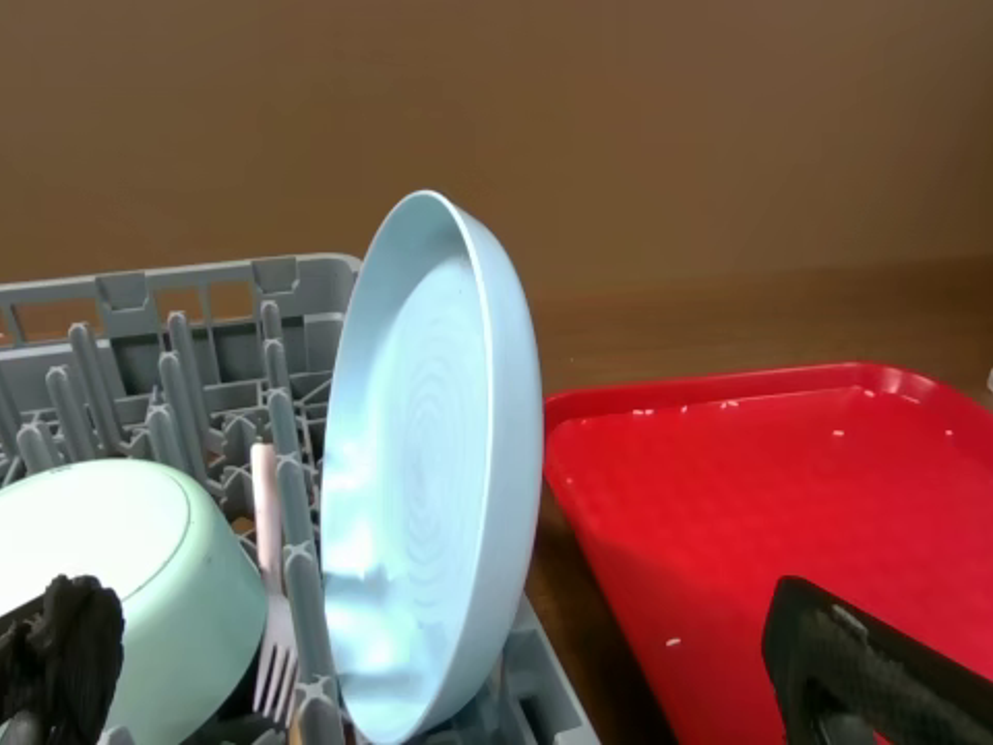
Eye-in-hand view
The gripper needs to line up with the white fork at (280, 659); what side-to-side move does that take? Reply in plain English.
The side-to-side move that centers the gripper on the white fork at (280, 659) is 6 cm to the left.
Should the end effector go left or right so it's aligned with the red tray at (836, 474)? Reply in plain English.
To grasp the red tray at (836, 474), the jaws have to slide right.
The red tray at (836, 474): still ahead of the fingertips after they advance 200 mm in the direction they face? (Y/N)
Y
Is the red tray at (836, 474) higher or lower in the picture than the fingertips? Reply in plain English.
The red tray at (836, 474) is higher in the picture.
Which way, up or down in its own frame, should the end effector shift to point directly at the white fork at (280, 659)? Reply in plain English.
In the end effector's frame, pointing straight at the white fork at (280, 659) requires the gripper to move down.
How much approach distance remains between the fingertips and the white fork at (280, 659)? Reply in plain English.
The fingertips would draw even with the white fork at (280, 659) after a forward move of 10 cm.
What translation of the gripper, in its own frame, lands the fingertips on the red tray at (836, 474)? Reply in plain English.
Measured from the fingertips in the gripper's frame, the red tray at (836, 474) lies 23 cm to the right, 16 cm down and 26 cm forward.
